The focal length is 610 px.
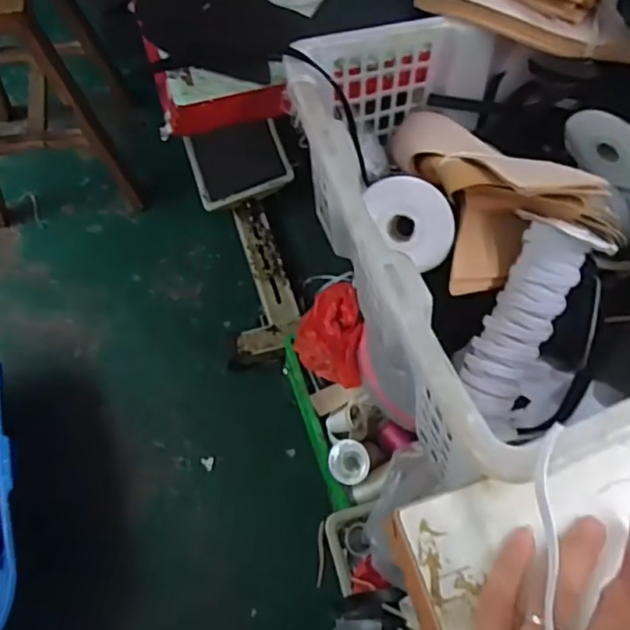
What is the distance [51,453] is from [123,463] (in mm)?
127

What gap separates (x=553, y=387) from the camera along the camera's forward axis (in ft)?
1.50

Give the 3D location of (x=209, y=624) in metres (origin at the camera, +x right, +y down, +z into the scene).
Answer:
(-0.168, 0.488, 0.973)

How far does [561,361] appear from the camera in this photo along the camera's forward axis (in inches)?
18.15

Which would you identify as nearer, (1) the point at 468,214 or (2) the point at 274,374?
(1) the point at 468,214

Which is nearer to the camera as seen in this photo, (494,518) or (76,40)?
(494,518)

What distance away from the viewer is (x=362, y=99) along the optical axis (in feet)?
1.58

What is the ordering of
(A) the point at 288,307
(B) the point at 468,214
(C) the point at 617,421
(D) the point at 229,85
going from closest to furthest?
1. (C) the point at 617,421
2. (B) the point at 468,214
3. (D) the point at 229,85
4. (A) the point at 288,307

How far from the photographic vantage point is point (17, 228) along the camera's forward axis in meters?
1.17

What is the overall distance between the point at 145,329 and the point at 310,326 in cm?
37.4

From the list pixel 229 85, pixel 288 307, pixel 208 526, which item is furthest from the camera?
pixel 288 307

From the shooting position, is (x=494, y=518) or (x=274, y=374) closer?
(x=494, y=518)

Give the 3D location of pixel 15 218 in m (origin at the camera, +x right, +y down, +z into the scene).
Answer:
(-0.599, -0.193, 1.183)

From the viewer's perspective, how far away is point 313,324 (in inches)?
37.71

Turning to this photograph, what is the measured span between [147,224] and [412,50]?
833 millimetres

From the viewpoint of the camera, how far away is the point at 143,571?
1.00 m

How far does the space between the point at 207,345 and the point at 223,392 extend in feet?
0.32

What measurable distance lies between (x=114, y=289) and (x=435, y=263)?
0.91 meters

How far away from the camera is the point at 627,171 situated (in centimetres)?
48.3

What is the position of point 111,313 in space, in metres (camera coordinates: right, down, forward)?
(-0.397, -0.004, 1.164)

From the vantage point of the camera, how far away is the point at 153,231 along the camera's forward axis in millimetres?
1191

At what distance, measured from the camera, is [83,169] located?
117.5cm

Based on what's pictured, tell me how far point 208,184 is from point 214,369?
36.4 centimetres
